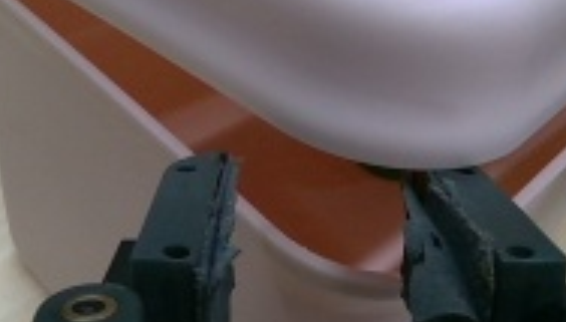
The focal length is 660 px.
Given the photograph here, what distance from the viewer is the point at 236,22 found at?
10.0 centimetres

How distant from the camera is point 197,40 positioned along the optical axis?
0.11 m

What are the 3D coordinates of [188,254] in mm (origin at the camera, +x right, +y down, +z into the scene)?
(-11, 11, 77)

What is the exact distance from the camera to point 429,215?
9.4 cm

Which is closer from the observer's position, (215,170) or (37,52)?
(215,170)

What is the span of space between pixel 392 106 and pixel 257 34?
23mm

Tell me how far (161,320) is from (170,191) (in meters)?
0.02

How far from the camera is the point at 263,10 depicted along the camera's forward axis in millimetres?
96

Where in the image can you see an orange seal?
(179,106)

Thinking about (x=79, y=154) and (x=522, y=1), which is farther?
(x=79, y=154)

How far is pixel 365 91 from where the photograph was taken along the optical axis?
0.300ft

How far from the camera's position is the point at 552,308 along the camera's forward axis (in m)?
0.07

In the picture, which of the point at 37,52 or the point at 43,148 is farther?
the point at 43,148

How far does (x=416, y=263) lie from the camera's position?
0.09 meters

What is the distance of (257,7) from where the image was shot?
3.79 inches

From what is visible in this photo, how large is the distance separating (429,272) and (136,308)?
1.50 inches

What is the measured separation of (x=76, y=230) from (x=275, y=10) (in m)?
0.12

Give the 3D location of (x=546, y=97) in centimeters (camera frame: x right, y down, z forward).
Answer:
(4.1, -1.0, 10.2)
